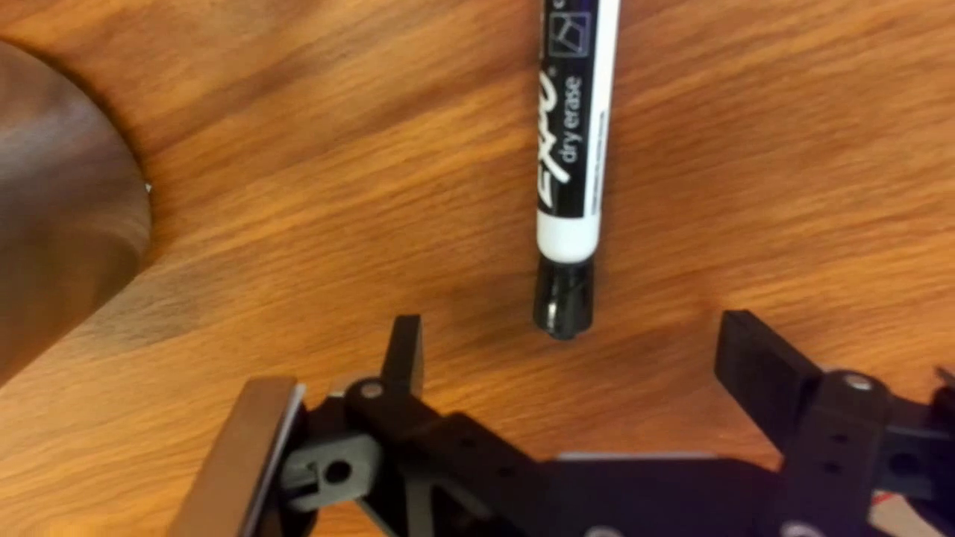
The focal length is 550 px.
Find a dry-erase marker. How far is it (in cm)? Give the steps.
Position in the image: (571, 150)
Edge pixels: (537, 166), (604, 170)
Size in pixels = √((604 − 537)² + (170 − 166)²) = 67 px
Actual size ≈ 1.8 cm
Distance = focal length × actual size ÷ size in pixels = 550 × 1.8 ÷ 67 = 14.8 cm
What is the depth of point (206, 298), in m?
0.20
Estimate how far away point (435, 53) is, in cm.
14.6
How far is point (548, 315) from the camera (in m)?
0.17
